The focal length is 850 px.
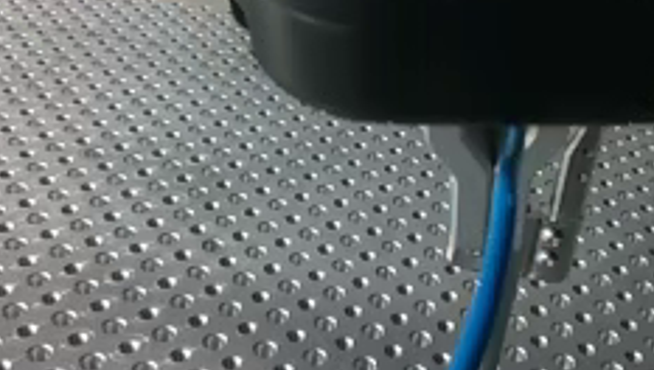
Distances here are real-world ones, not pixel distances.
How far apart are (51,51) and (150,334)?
0.895 feet

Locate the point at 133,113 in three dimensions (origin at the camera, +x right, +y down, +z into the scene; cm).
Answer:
(-10.7, -4.0, 49.4)

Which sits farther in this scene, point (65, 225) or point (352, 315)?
point (65, 225)

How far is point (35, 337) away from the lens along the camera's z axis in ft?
1.121

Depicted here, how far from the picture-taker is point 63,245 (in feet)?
1.284

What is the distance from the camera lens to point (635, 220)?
43.6cm

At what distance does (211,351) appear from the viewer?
0.340 meters

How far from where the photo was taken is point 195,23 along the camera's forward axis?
0.609 meters

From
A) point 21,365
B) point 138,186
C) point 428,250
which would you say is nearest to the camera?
point 21,365

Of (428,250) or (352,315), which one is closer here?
(352,315)

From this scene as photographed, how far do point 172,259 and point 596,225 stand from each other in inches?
8.24

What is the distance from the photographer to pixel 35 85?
518mm

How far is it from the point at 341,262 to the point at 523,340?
0.091 meters

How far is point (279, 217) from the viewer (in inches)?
16.44

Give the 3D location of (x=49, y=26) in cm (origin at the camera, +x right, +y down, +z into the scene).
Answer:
(-18.1, -10.4, 58.8)

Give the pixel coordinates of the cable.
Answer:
(481,315)

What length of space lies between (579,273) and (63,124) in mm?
284

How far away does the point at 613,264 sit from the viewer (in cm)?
39.9
